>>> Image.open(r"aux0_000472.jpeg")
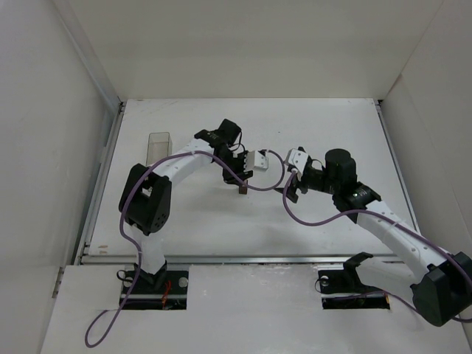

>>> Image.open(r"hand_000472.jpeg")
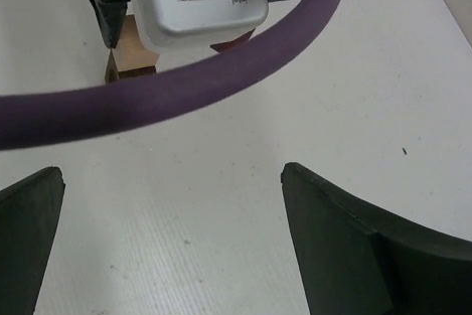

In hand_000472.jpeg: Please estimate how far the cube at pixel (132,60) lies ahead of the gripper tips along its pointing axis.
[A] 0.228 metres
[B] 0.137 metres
[B] 0.137 metres
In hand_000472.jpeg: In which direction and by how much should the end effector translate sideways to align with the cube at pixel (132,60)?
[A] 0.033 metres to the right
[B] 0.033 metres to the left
[B] 0.033 metres to the left
